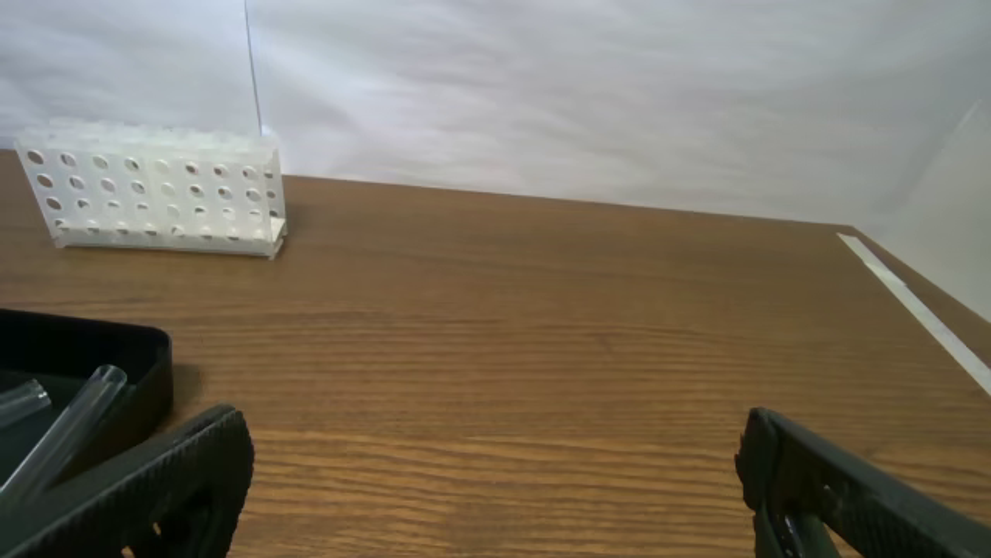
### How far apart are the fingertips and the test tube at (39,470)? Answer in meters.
About 0.280m.

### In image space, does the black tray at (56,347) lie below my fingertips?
No.

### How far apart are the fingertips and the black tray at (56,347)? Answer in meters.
About 0.345m.

